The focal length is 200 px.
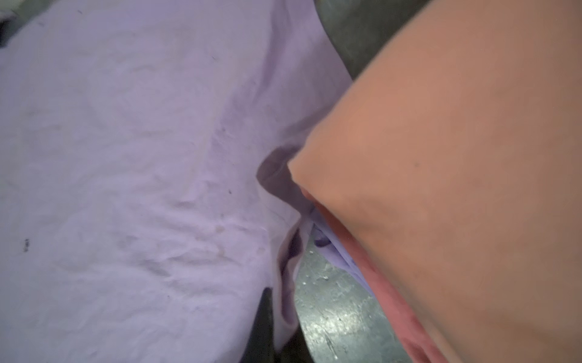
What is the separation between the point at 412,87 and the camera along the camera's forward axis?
0.233 feet

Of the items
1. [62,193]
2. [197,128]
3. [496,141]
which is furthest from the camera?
[62,193]

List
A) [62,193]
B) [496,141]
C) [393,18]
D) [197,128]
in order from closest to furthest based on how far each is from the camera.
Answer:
1. [496,141]
2. [393,18]
3. [197,128]
4. [62,193]

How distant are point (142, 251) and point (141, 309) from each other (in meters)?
0.06

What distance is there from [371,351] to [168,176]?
9.08 inches

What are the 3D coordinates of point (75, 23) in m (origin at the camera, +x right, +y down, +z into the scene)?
(-0.248, -0.183, 0.249)

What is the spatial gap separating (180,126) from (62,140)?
174 mm

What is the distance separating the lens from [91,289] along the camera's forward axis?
23.4 centimetres

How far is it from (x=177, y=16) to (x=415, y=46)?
236mm

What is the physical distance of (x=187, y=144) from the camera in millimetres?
203

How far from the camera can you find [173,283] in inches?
8.08

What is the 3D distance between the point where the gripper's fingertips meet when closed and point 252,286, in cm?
9.9

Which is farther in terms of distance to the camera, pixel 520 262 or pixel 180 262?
pixel 180 262

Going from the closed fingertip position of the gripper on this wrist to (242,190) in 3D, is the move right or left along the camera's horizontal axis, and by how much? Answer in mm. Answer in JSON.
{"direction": "left", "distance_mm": 33}

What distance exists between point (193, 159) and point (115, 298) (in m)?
0.17

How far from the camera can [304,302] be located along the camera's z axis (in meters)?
0.17

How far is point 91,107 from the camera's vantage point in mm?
239

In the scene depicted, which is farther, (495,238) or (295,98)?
(295,98)

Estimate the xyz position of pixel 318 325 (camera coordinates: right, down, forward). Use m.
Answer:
(0.033, 0.111, 0.168)

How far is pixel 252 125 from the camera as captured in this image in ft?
0.61

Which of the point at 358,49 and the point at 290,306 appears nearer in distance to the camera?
the point at 290,306

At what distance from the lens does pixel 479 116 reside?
0.07 m

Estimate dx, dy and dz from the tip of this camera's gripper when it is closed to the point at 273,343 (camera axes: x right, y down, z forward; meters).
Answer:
(-0.001, -0.001, -0.028)

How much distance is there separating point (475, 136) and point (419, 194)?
2.5 centimetres

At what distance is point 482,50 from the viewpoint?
0.210ft

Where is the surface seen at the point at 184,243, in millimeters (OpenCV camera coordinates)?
(-93, 57, 202)

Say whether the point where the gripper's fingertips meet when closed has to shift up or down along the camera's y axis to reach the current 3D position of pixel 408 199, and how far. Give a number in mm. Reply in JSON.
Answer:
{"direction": "up", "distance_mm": 44}
